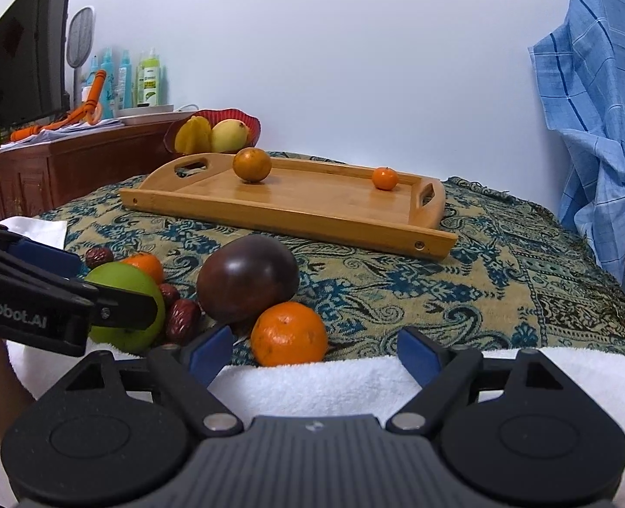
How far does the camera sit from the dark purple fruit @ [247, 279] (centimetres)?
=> ~17.4 centimetres.
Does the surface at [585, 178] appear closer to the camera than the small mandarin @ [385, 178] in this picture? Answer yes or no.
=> No.
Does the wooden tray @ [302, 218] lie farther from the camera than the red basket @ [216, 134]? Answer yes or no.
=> No.
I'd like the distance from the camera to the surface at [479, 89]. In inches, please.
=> ~24.4 inches.
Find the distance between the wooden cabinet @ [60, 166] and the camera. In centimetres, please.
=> ~45.0 centimetres.
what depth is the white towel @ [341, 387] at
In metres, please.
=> ~0.140 metres.
